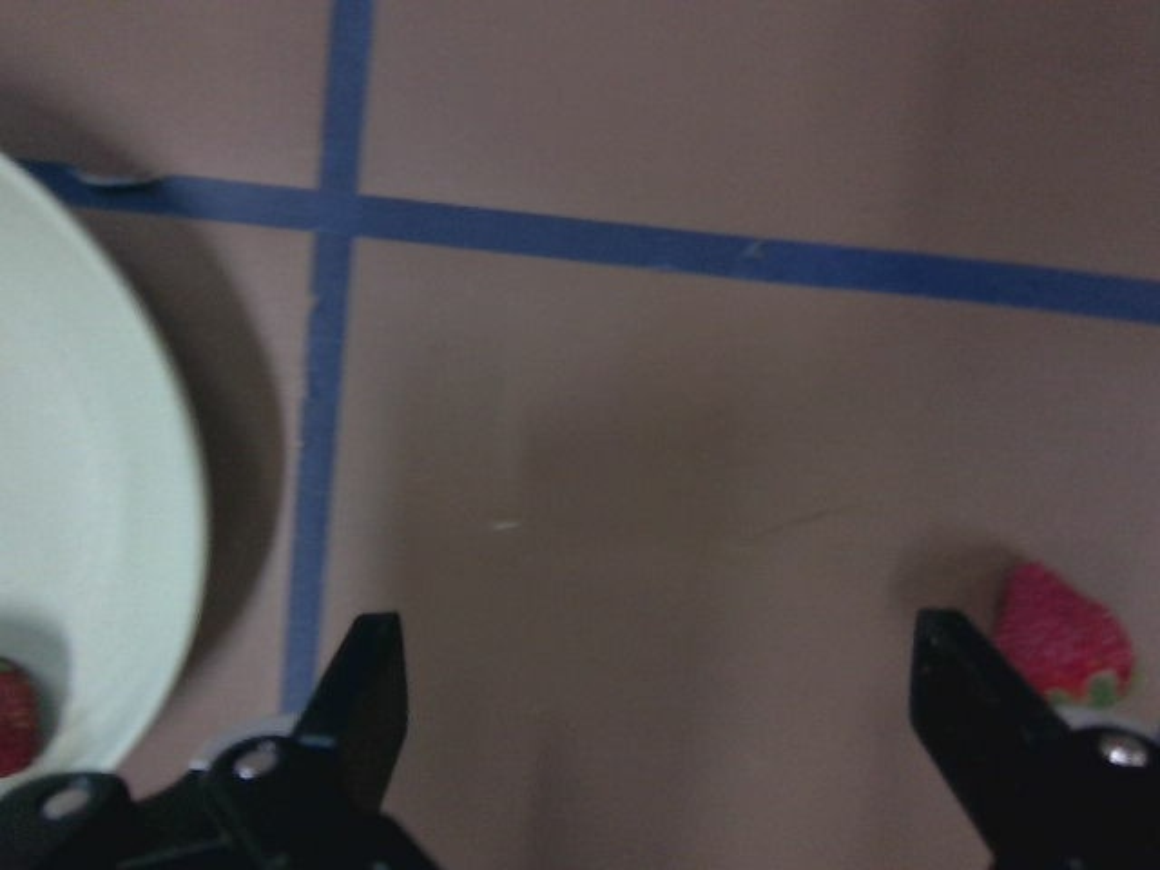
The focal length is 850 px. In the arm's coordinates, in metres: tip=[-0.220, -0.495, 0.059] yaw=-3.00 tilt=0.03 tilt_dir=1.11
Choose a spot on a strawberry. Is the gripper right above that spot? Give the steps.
Strawberry: at (19, 696)
Going straight down, the gripper lands at: (648, 528)
Error right in the picture ≈ -0.161 m
Error up in the picture ≈ -0.038 m
Picture right, in the arm's axes = (cos(yaw), sin(yaw)) = (cos(-3.00), sin(-3.00)) = (-0.990, -0.141)
Picture up, in the arm's axes = (-sin(yaw), cos(yaw)) = (0.141, -0.990)
Move = error right × picture right + error up × picture up = -0.161 × (-0.990, -0.141) + (-0.038) × (0.141, -0.990) = (0.154, 0.060) m
Goal = tip + move = (-0.220, -0.495) + (0.154, 0.060) = (-0.066, -0.435) m
Distance to move = √(0.154² + 0.060²) = 0.165 m
Lined up (within 0.02 m)? 0.165 ≥ 0.02, so no
